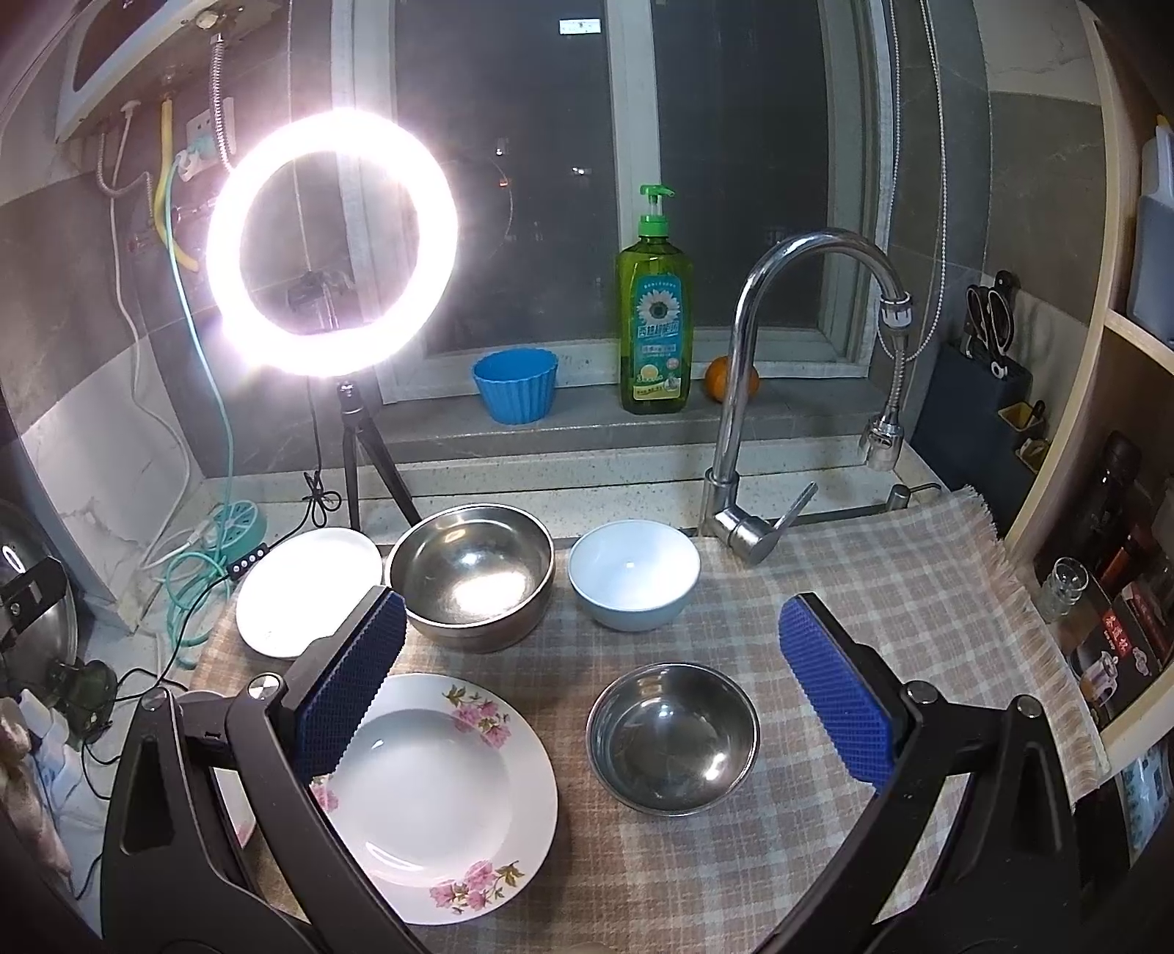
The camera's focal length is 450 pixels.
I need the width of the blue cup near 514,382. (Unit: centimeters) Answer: 10.2 centimeters
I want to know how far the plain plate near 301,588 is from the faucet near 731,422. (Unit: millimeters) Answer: 479 millimeters
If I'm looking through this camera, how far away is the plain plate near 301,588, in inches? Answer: 16.2 inches
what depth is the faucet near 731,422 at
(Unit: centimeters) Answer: 39.1 centimeters
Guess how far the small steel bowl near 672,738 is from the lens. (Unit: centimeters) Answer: 27.4 centimeters
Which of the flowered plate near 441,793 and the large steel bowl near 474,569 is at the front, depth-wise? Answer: the flowered plate
